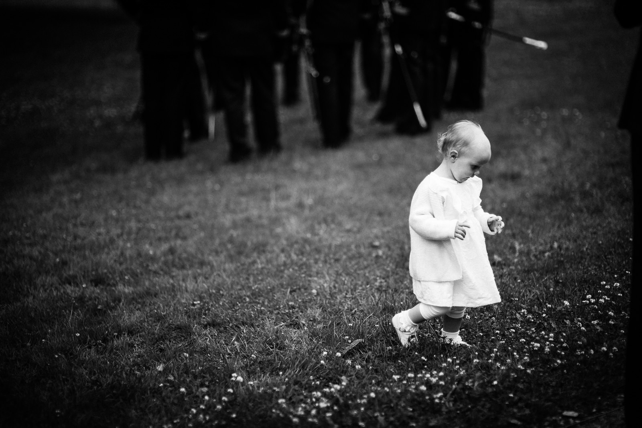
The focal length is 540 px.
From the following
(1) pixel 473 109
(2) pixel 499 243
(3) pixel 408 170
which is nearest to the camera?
(2) pixel 499 243

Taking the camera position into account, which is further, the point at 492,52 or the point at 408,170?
the point at 492,52

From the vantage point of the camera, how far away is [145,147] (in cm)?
892

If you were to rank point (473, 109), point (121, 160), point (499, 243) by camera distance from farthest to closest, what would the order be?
point (473, 109) → point (121, 160) → point (499, 243)

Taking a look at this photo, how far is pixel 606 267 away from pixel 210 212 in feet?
13.8

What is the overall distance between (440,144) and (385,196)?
343 cm

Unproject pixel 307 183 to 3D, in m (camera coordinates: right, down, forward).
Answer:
(-0.18, -0.41, 7.29)

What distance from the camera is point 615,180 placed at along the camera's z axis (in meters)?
6.21

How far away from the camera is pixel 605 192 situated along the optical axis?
5.93m

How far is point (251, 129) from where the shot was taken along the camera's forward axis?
10844 mm

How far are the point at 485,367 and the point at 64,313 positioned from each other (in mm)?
3048

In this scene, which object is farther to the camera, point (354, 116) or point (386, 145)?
point (354, 116)

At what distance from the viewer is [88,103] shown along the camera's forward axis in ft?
45.4

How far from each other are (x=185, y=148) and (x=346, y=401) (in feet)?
24.2

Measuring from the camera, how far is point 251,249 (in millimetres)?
5383

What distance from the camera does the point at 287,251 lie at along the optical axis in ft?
17.3

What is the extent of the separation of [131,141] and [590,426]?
29.9 feet

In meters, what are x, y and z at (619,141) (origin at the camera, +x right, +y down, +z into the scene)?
(4.19, -1.02, 7.63)

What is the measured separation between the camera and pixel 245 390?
124 inches

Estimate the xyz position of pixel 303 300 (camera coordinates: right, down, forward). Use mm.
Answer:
(-138, 685, 4293)

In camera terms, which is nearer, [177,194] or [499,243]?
[499,243]

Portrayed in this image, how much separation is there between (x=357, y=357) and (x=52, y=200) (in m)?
5.15

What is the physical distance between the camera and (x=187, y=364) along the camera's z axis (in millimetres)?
3467
